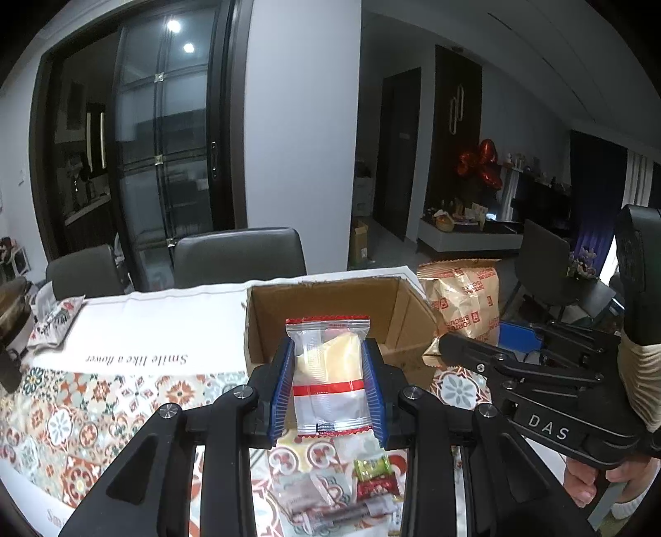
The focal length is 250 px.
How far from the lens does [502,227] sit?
2481mm

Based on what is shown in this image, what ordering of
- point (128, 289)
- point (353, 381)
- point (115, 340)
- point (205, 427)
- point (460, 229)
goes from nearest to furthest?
point (205, 427) < point (353, 381) < point (115, 340) < point (128, 289) < point (460, 229)

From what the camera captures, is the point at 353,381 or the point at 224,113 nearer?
the point at 353,381

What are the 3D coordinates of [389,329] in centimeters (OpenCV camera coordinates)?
(11.0, 8.6, 43.5)

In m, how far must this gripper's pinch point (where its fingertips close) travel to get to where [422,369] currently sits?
0.204

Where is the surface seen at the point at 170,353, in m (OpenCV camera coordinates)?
(-0.304, 0.141, 0.409)

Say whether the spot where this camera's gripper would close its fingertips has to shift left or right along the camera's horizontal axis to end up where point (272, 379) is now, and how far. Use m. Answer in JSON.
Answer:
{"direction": "left", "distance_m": 0.020}

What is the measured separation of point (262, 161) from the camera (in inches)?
46.01

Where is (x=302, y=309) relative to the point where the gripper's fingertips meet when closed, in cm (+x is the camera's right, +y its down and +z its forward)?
(-3.7, 0.8, 24.5)

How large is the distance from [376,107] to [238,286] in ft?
11.388

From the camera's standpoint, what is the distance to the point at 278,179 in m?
1.242

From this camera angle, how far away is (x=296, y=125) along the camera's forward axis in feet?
3.654

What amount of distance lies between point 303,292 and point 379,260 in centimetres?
215.4

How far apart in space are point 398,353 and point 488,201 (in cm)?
298.0

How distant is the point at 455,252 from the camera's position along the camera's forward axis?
2395mm

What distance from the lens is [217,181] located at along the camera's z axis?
1225 millimetres

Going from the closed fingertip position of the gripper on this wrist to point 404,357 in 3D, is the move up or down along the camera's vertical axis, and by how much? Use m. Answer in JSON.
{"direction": "down", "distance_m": 0.047}

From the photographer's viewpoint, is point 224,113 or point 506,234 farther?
point 506,234

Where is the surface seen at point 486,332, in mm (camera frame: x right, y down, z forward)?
(106, 35, 143)

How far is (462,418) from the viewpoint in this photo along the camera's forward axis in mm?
65

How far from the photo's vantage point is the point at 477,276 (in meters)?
0.147

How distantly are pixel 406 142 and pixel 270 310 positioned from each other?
9.492 feet

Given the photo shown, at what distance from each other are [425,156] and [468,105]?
0.796 m

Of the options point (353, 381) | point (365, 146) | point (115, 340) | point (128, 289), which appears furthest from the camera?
point (365, 146)

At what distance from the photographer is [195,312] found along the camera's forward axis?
0.522 metres

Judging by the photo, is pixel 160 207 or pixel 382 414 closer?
pixel 382 414

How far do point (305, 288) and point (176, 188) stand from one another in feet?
4.218
